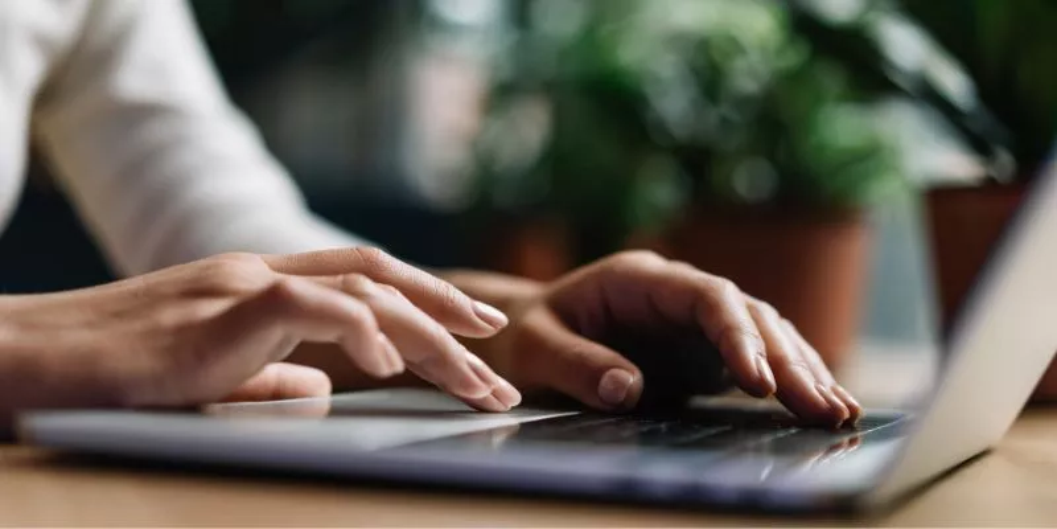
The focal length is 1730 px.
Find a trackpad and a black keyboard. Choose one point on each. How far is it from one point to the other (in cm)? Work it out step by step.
Trackpad: at (374, 418), depth ≈ 46.9 cm
Black keyboard: at (695, 430), depth ≈ 48.0 cm
Offset in the image plane ≈ 8.8 cm
Depth offset = 48.0 - 46.9 = 1.1 cm
Straight-line distance = √(offset in the image plane² + depth offset²) = √(8.8² + 1.1²) = 8.9 cm
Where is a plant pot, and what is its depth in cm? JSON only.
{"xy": [784, 265], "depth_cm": 105.2}
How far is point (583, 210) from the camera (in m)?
1.280
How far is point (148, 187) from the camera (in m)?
0.833
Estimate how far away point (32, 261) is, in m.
1.268
